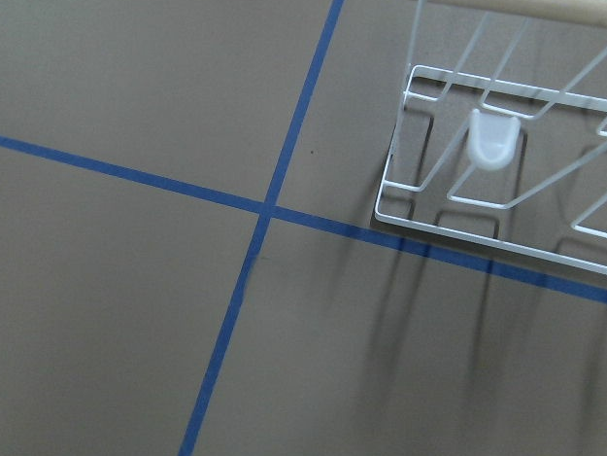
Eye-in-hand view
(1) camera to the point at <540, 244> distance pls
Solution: Roughly 32.8 centimetres.
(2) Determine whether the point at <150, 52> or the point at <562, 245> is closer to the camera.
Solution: The point at <562, 245>.
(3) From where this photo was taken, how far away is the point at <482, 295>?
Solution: Roughly 32.5 centimetres.
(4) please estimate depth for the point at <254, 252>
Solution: Roughly 35.5 centimetres.
